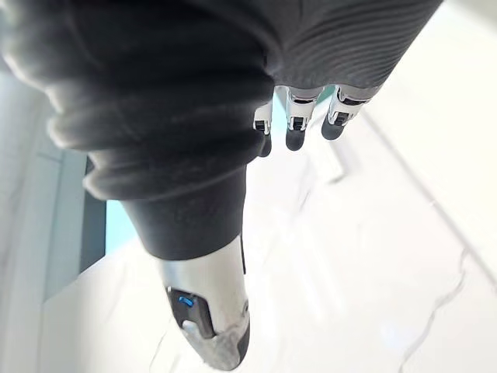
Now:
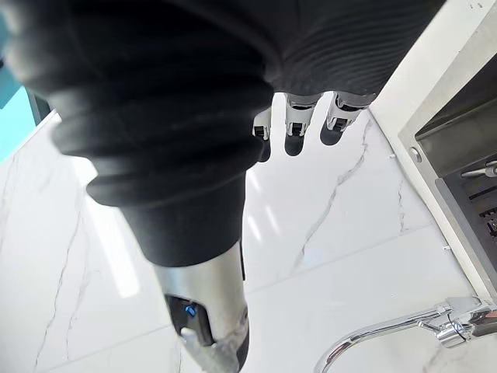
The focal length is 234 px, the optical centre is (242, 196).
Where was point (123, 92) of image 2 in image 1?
on the gripper
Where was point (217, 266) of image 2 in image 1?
on the gripper
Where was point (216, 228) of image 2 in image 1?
on the gripper
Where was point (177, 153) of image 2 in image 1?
on the gripper
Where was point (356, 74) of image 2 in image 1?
on the gripper
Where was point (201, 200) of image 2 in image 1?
on the gripper
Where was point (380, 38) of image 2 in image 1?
on the gripper
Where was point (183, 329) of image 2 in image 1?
on the gripper
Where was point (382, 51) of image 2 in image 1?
on the gripper
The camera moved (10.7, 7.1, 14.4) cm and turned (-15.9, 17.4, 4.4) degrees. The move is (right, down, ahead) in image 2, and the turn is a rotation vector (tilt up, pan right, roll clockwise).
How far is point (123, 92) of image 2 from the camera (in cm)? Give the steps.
Match in image 1: it moves with the camera, so can't triangulate
Depth ~ 4.2 cm
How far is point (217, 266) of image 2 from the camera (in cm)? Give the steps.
Match in image 1: it moves with the camera, so can't triangulate
Depth ~ 7.0 cm
